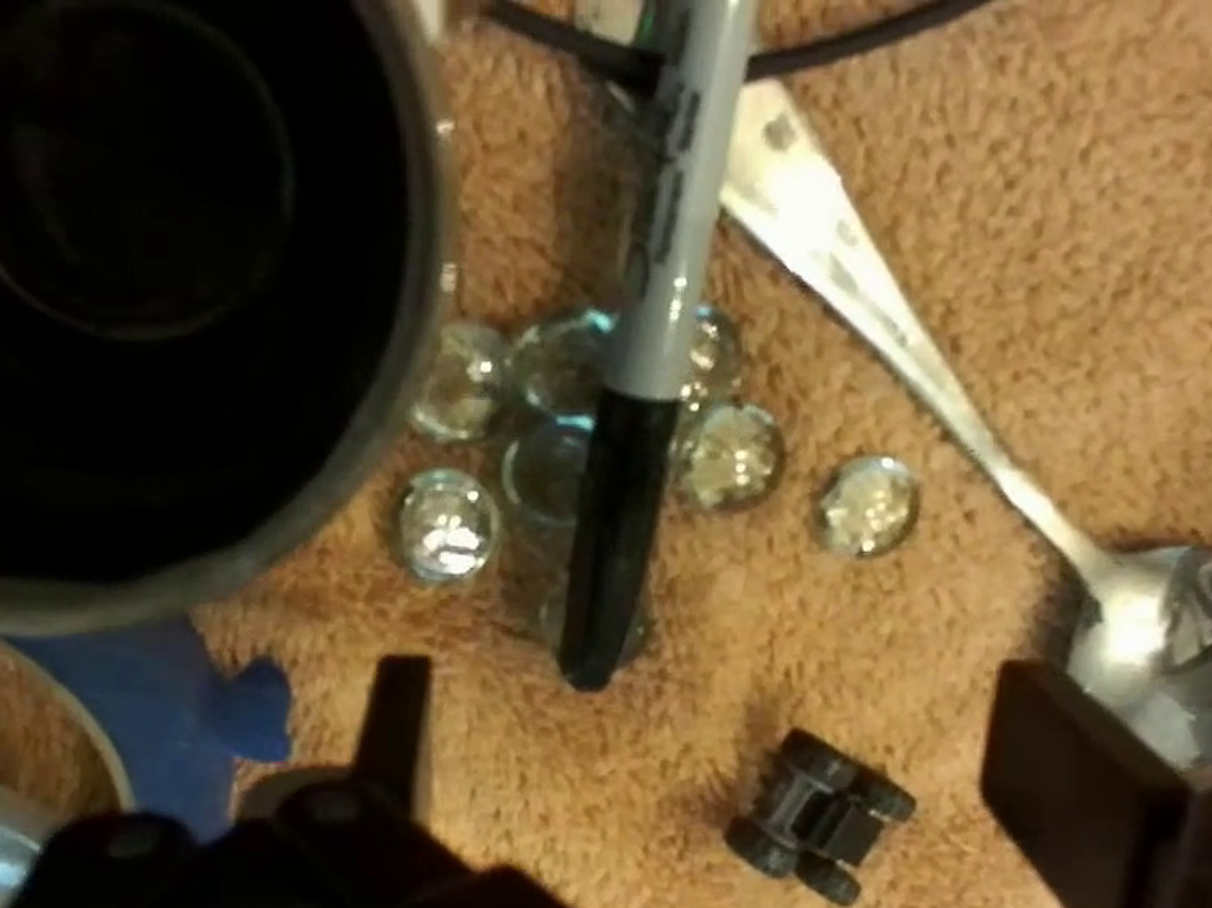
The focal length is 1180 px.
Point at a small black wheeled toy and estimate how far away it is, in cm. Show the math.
Position in the image: (817, 815)
Opposite edges: (786, 877), (856, 760)
Size in the image = √((856 − 786)² + (877 − 760)²) = 136 px
Actual size ≈ 2.4 cm
Distance from the camera = focal length × actual size / size in the image = 1180 × 2.4 / 136 = 20.8 cm
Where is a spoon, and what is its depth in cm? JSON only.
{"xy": [915, 345], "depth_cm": 19.2}
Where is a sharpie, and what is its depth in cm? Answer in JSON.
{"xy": [673, 242], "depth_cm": 16.8}
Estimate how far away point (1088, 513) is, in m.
0.21
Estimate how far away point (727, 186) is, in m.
0.18
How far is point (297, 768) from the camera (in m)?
0.21
